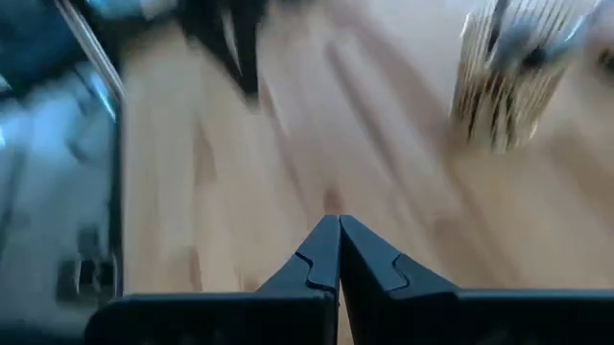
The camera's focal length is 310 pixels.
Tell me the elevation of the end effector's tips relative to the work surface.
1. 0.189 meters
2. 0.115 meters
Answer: 1
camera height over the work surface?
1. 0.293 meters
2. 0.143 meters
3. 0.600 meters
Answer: 1
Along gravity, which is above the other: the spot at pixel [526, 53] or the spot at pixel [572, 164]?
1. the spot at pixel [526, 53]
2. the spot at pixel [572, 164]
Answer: 1
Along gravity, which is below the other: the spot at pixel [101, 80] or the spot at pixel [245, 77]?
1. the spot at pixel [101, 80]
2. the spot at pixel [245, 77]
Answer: 1
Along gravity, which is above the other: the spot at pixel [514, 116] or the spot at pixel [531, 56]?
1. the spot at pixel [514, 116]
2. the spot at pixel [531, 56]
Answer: 2
